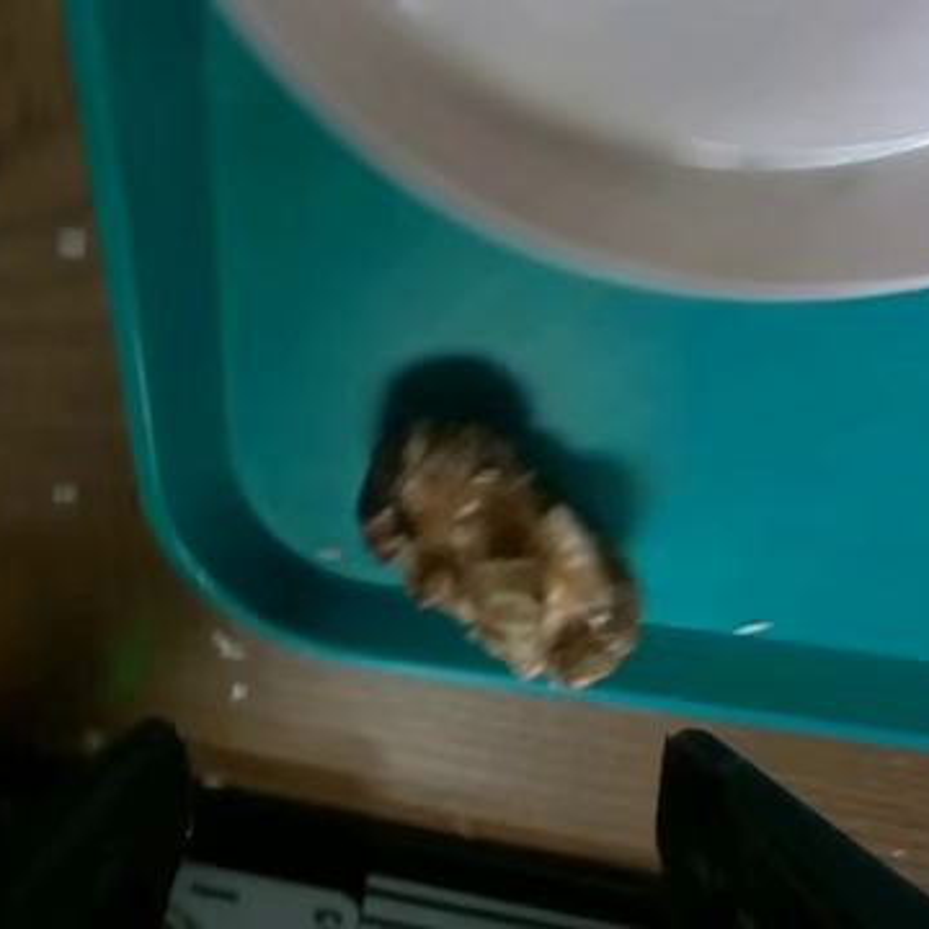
Drag the teal tray at pixel [896, 473] horizontally toward the nearest side edge of the frame. Which of its sides is at the front, left or right?
right

If you swept your gaze across the photo from one side edge to the other, which edge, right or left, should you start from to reach the teal tray at pixel [896, 473] as late as possible?
left

